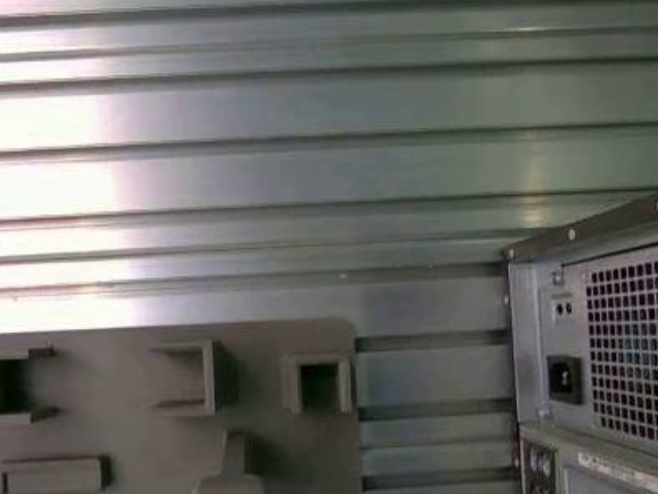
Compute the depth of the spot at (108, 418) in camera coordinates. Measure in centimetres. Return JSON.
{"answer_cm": 35.2}
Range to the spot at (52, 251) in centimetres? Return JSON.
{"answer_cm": 36.8}
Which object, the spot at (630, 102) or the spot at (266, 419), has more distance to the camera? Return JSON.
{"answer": "spot at (630, 102)"}
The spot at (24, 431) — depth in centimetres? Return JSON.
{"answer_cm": 34.6}
